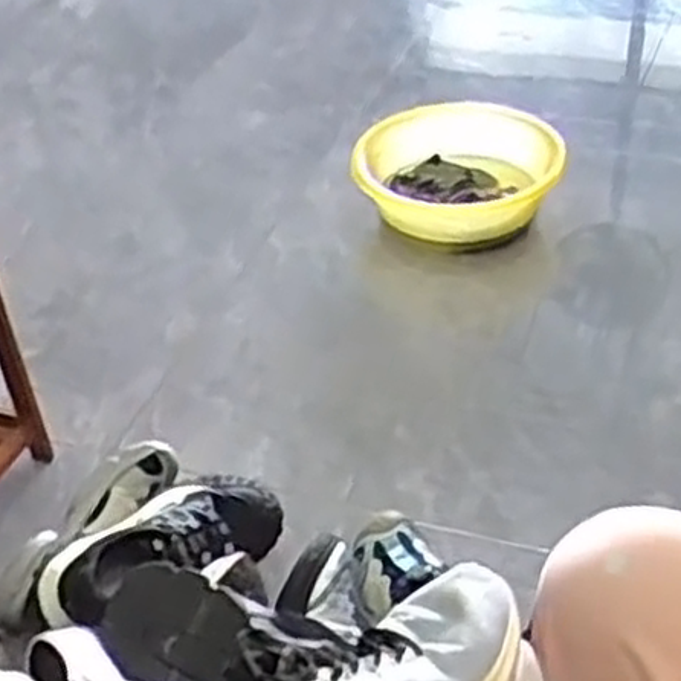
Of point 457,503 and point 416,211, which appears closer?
point 457,503

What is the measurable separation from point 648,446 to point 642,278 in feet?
1.107

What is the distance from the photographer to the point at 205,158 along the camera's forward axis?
1.721 metres

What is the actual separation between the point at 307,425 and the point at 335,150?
1.790 ft

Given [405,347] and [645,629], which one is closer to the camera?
[645,629]

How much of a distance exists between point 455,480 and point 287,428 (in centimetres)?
21.0

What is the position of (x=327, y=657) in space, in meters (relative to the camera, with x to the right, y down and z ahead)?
(-0.008, 0.201, 0.688)

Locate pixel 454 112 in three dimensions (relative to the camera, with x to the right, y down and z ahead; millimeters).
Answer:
(160, -322, 1495)

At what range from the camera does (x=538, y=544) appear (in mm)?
1044

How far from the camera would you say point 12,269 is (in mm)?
1452

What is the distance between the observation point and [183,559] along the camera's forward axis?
3.091 ft

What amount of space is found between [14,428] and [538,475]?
0.551m

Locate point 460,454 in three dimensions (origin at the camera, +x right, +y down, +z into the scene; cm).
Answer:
(12.5, 11.8, 111.4)

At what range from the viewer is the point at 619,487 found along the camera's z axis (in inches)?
43.41

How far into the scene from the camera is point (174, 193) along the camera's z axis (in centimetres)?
151.0

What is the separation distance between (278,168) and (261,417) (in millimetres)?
513

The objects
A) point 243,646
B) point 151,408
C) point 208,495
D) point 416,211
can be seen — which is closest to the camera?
point 243,646

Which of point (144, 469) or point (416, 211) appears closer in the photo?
point (144, 469)

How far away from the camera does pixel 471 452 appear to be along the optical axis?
1.120m

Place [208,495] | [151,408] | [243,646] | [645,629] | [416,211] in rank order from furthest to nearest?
1. [416,211]
2. [151,408]
3. [208,495]
4. [243,646]
5. [645,629]

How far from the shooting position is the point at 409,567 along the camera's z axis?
961 mm

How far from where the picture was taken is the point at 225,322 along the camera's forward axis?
1.321 meters

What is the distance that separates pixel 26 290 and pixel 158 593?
2.212 feet
